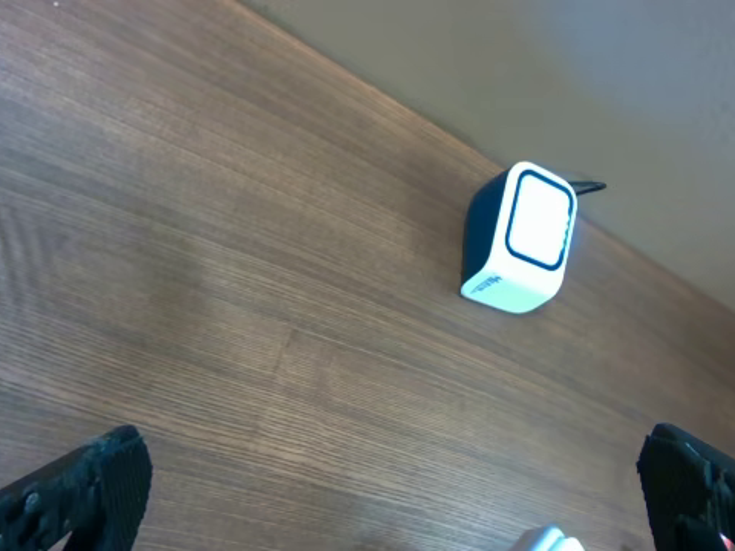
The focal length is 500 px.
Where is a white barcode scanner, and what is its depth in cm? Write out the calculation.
Location: (524, 205)
Edge pixels: (489, 304), (548, 171)
Size in the image = sqrt((548 - 489)^2 + (304 - 171)^2) = 145 px
Physical size: about 13.8 cm
Distance = focal length * physical size / size in the image = 500 * 13.8 / 145 = 47.6 cm
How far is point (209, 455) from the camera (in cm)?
32.7
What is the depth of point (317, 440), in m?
0.367
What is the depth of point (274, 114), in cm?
44.8
